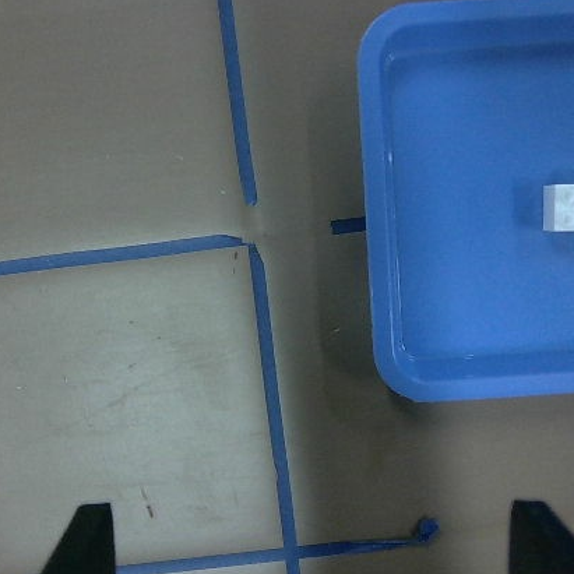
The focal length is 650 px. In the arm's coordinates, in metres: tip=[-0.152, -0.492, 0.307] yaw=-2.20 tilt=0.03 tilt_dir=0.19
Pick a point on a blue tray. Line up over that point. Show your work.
Blue tray: at (502, 98)
Where the gripper would land: (290, 316)
Gap right in the image ≈ 0.149 m
Gap up in the image ≈ 0.155 m
Image right, in the arm's axes = (cos(yaw), sin(yaw)) = (cos(-2.20), sin(-2.20)) = (-0.589, -0.808)
Image up, in the arm's axes = (-sin(yaw), cos(yaw)) = (0.808, -0.589)
Move = gap right * image right + gap up * image up = 0.149 * (-0.589, -0.808) + 0.155 * (0.808, -0.589) = (0.037, -0.212) m
New position = tip + move = (-0.152, -0.492) + (0.037, -0.212) = (-0.115, -0.704) m
Length of the move = sqrt(0.037^2 + (-0.212)^2) = 0.215 m
Lined up already (within 0.02 m)? 0.215 >= 0.02, so no
